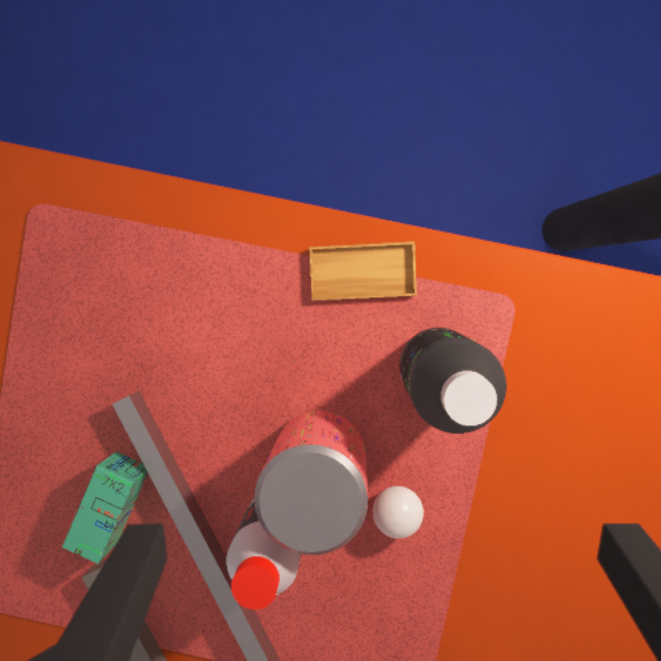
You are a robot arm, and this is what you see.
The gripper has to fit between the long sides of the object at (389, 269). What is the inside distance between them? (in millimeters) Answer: 38
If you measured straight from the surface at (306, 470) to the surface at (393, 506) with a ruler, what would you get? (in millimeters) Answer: 108
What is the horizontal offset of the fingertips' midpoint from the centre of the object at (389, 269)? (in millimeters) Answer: 65
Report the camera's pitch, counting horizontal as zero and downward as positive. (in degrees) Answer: 85
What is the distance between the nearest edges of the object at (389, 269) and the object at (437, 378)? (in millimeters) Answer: 29
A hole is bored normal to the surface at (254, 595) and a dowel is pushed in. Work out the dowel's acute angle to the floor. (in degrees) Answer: 90
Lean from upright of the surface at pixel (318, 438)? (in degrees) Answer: 0
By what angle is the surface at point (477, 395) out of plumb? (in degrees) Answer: 90
